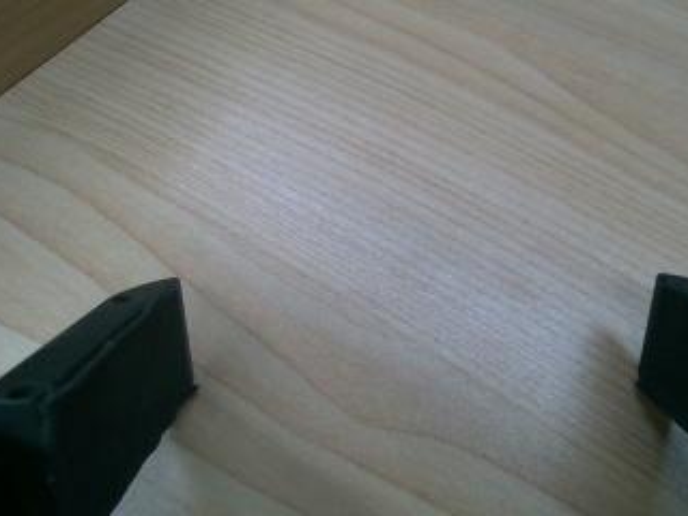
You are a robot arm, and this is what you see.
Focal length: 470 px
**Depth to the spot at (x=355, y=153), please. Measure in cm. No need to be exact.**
I'd estimate 12 cm.

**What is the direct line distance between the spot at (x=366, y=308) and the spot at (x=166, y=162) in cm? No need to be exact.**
They're about 7 cm apart.

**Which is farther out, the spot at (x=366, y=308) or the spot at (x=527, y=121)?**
The spot at (x=527, y=121) sits farther back.

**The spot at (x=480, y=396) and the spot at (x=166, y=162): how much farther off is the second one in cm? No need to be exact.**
By about 3 cm.

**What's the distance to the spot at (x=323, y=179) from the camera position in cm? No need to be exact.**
Its depth is about 12 cm.

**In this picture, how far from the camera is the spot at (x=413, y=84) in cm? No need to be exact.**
13 cm.

